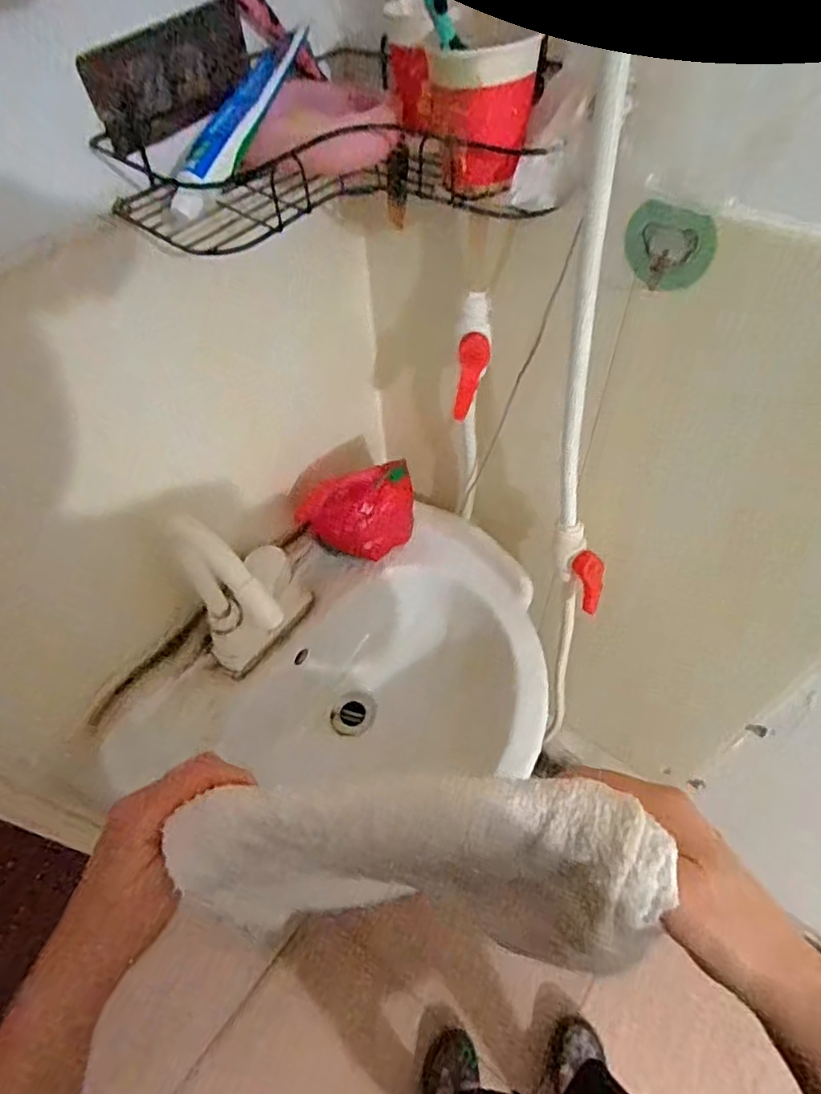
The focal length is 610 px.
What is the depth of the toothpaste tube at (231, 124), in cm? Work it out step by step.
Edges: (300, 28), (177, 220)
True size ~ 15.5 cm
Size in pixels = sqrt((300 - 177)**2 + (220 - 28)**2) = 228 px
Depth = focal length * true size / size in pixels = 610 * 15.5 / 228 = 41.5 cm
